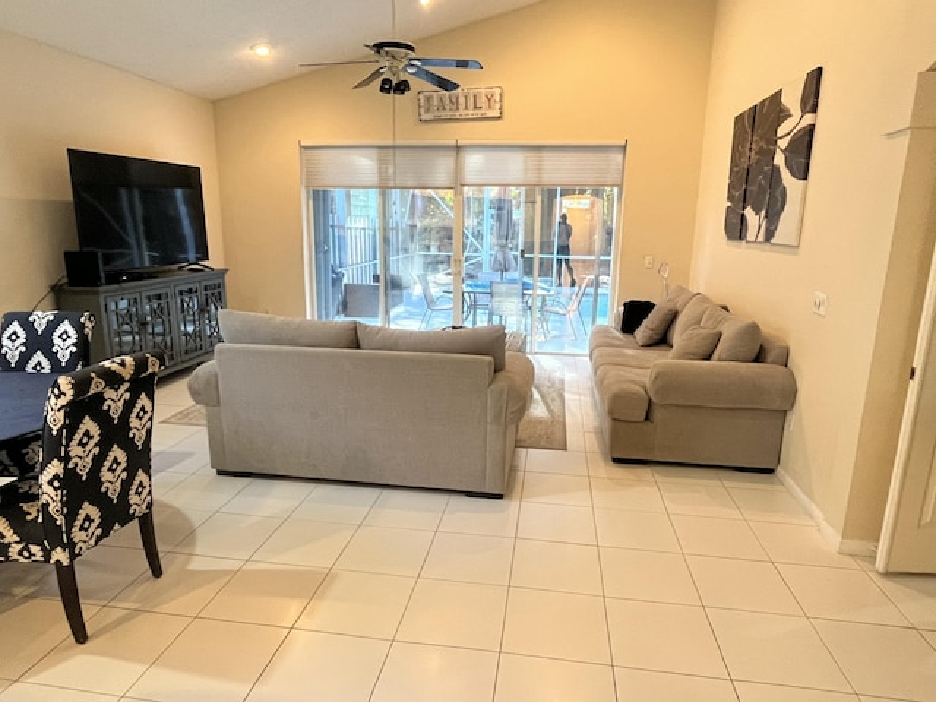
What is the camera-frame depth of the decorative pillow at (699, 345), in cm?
376.4
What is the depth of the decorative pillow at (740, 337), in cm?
353.9
